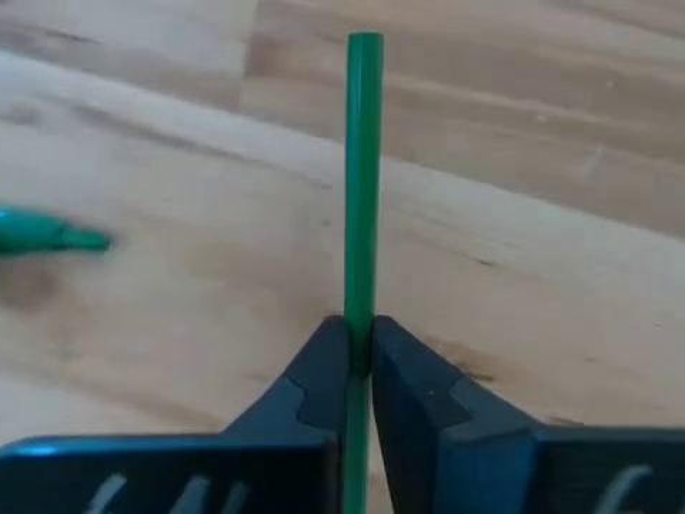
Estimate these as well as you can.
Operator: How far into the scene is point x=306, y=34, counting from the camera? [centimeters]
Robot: The depth is 11.7 cm.
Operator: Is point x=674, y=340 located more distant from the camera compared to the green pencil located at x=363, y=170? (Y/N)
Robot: Y
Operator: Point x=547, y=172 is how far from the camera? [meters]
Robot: 0.122 m or so.
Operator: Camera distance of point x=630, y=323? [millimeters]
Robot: I'd estimate 129 mm.
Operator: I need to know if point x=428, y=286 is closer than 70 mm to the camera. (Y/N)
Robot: N
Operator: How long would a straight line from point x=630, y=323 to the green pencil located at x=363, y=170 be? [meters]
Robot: 0.087 m
